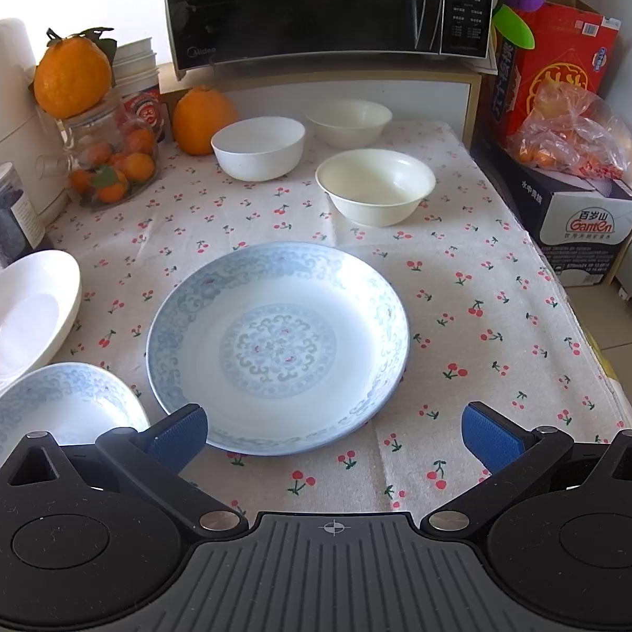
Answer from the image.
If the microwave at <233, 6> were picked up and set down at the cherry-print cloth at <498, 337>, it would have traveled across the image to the right.
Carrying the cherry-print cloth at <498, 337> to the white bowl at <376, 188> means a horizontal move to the left in the frame.
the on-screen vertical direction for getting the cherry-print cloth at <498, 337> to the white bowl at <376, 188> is up
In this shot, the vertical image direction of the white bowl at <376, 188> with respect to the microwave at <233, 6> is down.
